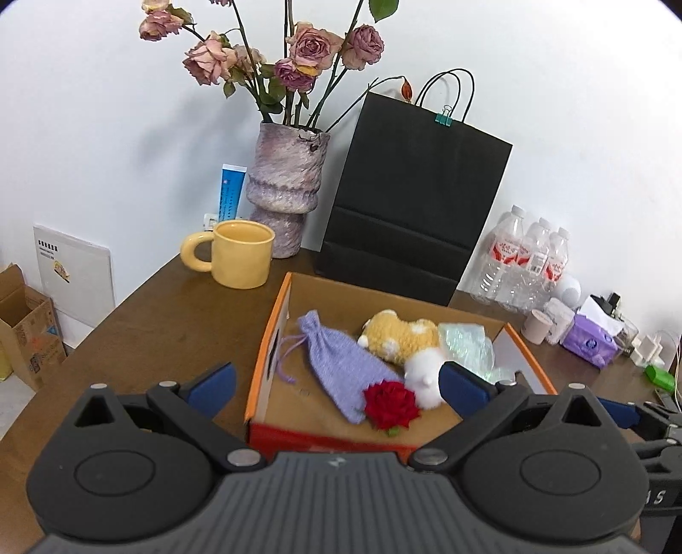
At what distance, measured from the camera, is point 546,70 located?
17.64 inches

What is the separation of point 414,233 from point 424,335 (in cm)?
20.9

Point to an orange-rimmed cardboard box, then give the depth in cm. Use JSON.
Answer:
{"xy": [273, 324], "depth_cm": 29.2}

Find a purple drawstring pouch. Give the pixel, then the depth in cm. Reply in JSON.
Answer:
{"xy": [341, 367], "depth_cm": 35.2}

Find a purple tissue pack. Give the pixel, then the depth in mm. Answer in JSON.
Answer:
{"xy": [590, 341], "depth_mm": 525}

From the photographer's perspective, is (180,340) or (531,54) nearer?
(180,340)

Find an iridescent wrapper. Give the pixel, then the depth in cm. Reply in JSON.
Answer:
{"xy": [467, 345], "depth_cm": 34.6}

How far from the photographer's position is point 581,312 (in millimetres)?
578

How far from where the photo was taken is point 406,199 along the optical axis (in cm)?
49.6

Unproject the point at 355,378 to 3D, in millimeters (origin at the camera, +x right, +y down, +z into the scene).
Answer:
(19, 103, 346)

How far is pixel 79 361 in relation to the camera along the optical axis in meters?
0.253

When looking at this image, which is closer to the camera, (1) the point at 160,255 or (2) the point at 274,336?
(2) the point at 274,336

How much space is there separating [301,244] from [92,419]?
62.3 cm

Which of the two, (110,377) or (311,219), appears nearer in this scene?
(110,377)

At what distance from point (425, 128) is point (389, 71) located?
174 millimetres

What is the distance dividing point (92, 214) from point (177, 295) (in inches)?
22.81

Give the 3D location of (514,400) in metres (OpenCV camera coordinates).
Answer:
(0.054, 0.035, 0.082)

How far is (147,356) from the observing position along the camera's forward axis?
298 mm

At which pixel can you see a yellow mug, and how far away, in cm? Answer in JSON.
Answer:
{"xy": [241, 260], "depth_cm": 44.0}

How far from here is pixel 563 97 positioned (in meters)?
0.468

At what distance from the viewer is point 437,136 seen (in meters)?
0.448

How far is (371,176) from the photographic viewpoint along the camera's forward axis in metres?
0.488

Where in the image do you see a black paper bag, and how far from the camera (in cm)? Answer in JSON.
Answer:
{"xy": [409, 222], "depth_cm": 51.1}
